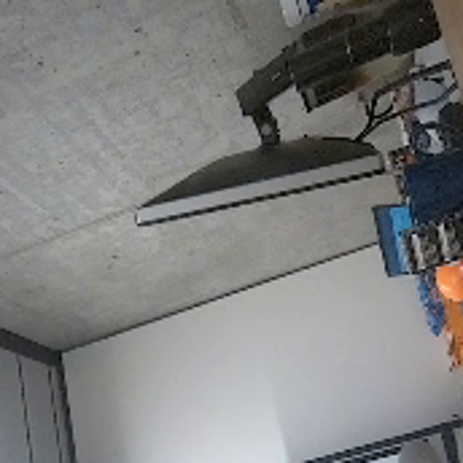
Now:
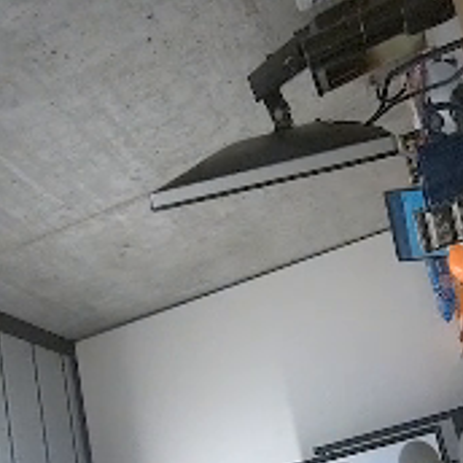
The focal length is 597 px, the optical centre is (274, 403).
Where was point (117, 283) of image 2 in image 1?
[105, 295]
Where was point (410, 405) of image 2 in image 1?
[400, 419]
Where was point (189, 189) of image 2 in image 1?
[179, 204]
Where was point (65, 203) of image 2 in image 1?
[53, 214]
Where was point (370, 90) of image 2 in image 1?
[358, 106]
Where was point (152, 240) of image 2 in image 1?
[140, 252]
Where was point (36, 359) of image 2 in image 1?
[22, 370]
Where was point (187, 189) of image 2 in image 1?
[176, 204]
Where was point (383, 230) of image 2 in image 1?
[372, 244]
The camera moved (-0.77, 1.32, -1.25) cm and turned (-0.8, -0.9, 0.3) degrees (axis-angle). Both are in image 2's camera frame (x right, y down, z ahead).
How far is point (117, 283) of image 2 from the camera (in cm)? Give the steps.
Match in image 1: (105, 295)
Lens distortion: small, but non-square pixels can throw off triangulation
Depth by eye: about 222.5 cm
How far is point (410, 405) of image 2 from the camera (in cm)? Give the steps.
Match in image 1: (400, 419)
Lens distortion: small
Without the rotation = (400, 419) rotated by (0.8, 0.9, -0.3) degrees = (410, 410)
Parallax in y = 410 - 405 = 5 px, too small to triangulate
Depth by eye: about 223.5 cm
